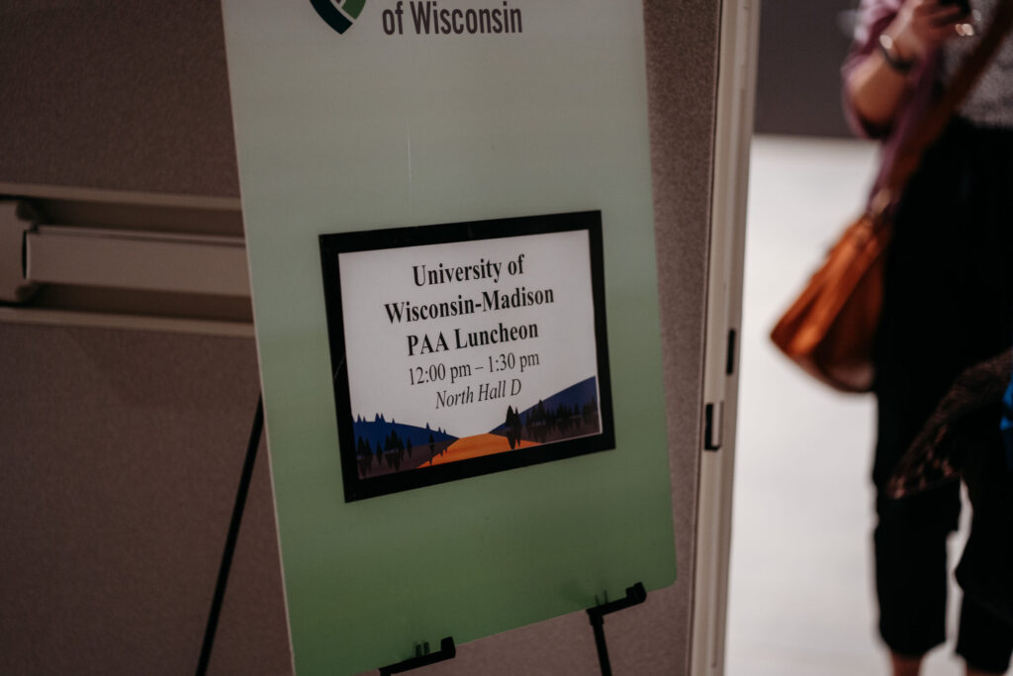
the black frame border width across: 0.33 m
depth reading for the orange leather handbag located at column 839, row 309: 1.62 m
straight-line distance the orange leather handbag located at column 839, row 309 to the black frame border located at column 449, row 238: 0.81 m
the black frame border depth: 1.06 m
